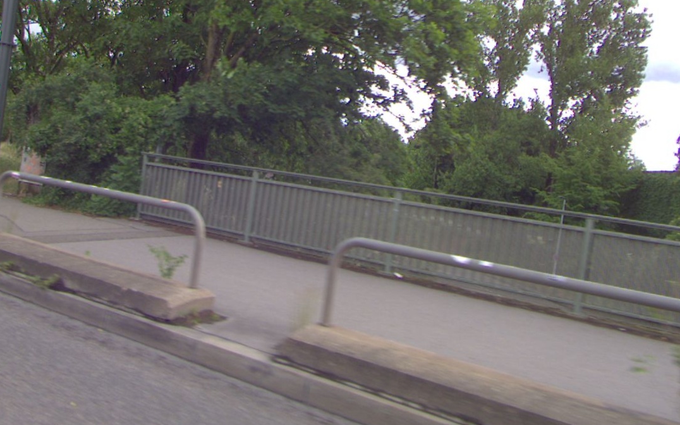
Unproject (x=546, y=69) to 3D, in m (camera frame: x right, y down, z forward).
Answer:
(16.38, -11.01, 50.57)

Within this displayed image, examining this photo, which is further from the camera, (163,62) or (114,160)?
(163,62)

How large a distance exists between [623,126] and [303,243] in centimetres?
4049

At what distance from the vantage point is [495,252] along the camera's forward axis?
8.42 m

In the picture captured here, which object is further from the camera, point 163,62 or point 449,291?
point 163,62

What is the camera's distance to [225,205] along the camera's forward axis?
10.4 meters

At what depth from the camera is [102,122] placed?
1123cm

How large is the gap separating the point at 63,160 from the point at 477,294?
25.6 feet

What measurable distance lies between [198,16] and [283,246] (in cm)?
659

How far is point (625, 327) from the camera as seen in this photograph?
25.4 ft

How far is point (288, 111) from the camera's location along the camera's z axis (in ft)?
37.6

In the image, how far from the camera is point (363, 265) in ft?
30.5

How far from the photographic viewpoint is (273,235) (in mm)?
9985

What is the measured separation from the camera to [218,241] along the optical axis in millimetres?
10053

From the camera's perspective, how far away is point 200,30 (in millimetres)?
14656

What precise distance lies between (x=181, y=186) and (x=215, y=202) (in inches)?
30.0

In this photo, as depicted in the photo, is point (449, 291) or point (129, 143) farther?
point (129, 143)

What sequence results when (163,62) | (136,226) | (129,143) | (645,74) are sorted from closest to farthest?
(136,226) → (129,143) → (163,62) → (645,74)

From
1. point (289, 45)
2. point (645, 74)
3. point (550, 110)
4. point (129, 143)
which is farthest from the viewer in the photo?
point (550, 110)

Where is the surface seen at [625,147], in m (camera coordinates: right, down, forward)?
(18.79, -4.21, 42.72)

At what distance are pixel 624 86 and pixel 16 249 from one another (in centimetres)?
5049

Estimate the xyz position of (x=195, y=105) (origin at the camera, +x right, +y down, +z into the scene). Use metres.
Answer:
(-2.52, -1.79, 10.60)

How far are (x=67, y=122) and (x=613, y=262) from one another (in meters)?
9.28
